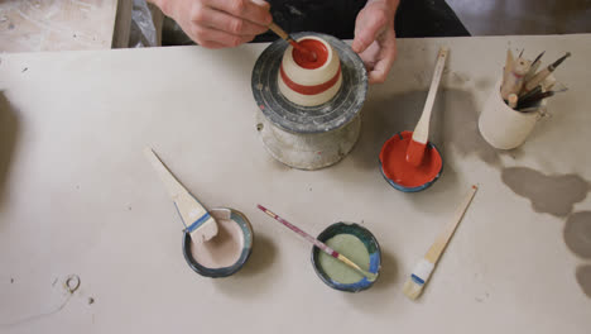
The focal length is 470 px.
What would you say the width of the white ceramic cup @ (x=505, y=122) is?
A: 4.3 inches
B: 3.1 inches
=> B
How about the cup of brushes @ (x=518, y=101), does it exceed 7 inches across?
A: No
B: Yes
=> A
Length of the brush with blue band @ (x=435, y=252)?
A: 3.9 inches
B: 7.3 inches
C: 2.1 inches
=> B
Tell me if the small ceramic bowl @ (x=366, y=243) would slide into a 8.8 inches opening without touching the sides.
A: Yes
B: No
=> A
